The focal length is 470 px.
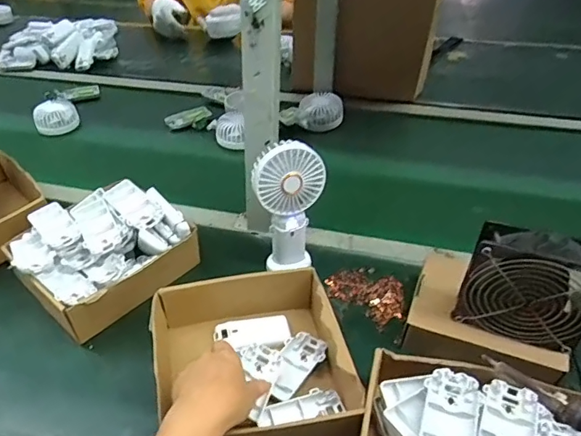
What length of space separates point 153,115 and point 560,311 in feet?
2.78

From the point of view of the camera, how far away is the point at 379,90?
112.5 centimetres

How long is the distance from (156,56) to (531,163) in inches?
37.35

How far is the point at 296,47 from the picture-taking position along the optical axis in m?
1.08

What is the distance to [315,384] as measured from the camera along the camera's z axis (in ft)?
1.76

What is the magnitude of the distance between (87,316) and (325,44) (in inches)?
28.80

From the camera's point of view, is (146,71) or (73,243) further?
(146,71)

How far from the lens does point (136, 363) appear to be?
1.785 feet

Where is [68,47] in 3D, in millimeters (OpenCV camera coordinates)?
(-582, -440, 1240)

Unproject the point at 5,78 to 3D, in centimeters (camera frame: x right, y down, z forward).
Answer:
(-71.7, -35.0, 116.7)

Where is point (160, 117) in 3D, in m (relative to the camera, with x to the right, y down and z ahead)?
(-0.283, -0.213, 1.033)

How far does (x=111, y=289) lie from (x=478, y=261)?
1.365 feet

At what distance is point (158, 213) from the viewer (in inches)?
25.47

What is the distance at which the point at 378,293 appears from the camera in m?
0.66

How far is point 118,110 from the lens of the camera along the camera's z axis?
41.93 inches

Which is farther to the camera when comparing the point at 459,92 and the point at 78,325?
the point at 459,92

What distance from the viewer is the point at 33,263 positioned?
0.57 m

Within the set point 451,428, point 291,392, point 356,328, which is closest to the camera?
point 451,428

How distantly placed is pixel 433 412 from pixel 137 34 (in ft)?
4.40

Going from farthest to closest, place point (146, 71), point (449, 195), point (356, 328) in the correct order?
point (146, 71) > point (449, 195) > point (356, 328)

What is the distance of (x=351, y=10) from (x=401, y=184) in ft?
1.33

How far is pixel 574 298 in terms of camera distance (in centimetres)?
47.8
